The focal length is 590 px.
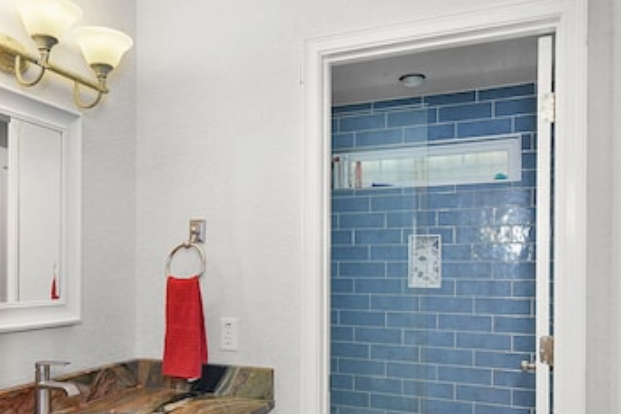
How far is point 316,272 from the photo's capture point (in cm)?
204

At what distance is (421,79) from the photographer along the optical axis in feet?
10.7

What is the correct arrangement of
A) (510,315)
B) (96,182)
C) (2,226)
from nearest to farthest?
1. (2,226)
2. (96,182)
3. (510,315)

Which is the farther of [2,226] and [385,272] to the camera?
[385,272]

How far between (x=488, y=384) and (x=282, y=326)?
1.75 meters

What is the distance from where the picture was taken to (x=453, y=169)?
349cm

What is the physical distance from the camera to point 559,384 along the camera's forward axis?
5.76 ft

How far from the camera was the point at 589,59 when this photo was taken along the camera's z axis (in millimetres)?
1805

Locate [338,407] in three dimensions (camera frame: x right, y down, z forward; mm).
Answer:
(166, 1245, 3588)

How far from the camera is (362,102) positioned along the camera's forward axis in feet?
12.1

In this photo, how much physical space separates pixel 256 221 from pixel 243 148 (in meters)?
0.28

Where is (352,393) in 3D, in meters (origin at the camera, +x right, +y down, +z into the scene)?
(0.25, 1.15, 3.57)

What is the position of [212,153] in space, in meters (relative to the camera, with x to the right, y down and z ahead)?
(-0.38, -0.20, 2.23)

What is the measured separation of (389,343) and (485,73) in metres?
1.60

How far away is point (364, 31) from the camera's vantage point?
2045 mm

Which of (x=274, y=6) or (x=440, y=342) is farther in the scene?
(x=440, y=342)

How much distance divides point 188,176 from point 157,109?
31 centimetres

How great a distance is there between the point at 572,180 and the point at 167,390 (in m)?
1.56

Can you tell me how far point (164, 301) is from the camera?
226 cm

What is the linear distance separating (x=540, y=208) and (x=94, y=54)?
4.97 feet

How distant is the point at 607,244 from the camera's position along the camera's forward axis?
5.78 feet

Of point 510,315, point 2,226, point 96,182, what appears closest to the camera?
point 2,226

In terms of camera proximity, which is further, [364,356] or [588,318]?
[364,356]
